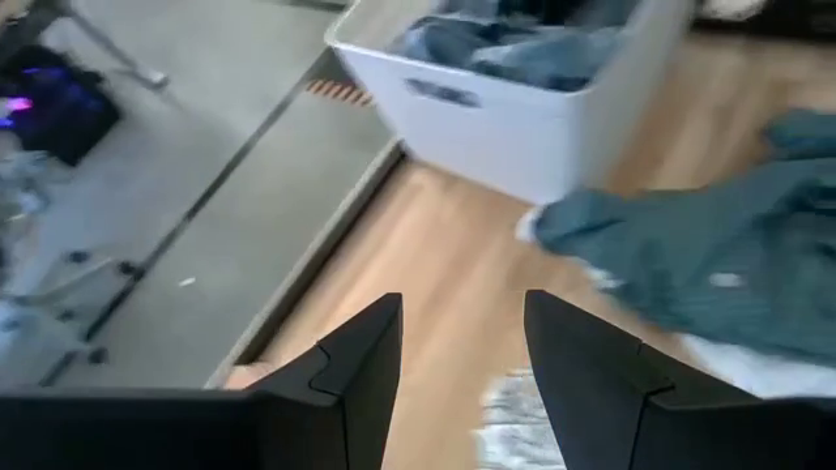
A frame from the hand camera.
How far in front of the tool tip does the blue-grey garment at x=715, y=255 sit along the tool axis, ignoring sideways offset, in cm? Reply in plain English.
For the fingertips to be even with the blue-grey garment at x=715, y=255, the arm must advance 23.9 centimeters.

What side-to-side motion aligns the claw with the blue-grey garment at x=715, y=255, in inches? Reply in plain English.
The lateral move that lines the hand up with the blue-grey garment at x=715, y=255 is 9.5 inches right.

